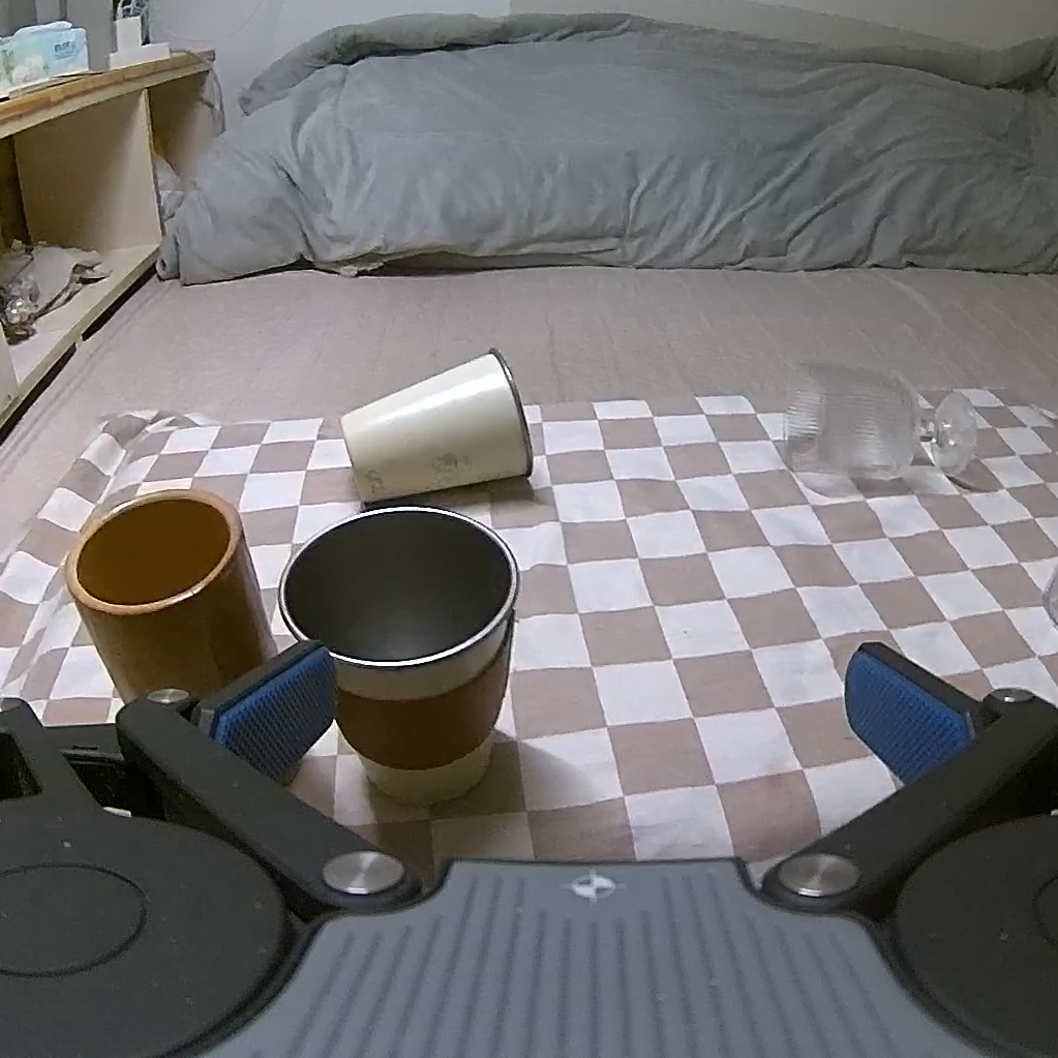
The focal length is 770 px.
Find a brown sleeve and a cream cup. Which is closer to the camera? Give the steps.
Brown sleeve: pixel (427, 722), depth: about 25.2 cm
Cream cup: pixel (435, 431), depth: about 44.3 cm
Compare the depths: 25.2 < 44.3
Closer: brown sleeve
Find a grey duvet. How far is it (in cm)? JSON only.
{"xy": [676, 157], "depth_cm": 107.8}
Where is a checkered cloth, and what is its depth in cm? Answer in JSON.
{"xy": [676, 613], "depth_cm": 39.8}
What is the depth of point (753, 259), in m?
1.12
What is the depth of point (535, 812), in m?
0.29
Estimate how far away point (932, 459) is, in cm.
53.2
